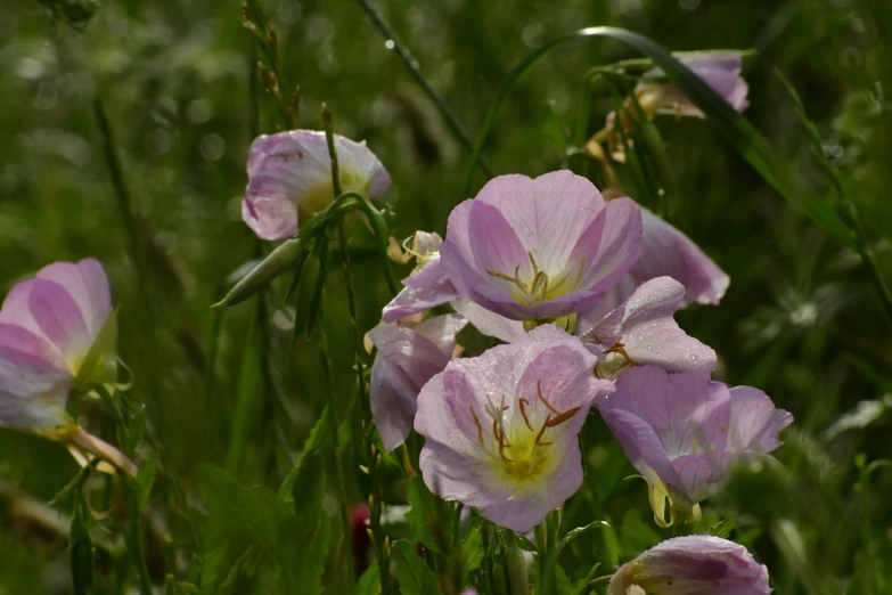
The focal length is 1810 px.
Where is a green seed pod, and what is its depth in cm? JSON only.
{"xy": [264, 272], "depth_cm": 44.1}
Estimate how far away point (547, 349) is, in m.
0.404
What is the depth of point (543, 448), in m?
0.419
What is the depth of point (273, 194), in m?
0.490
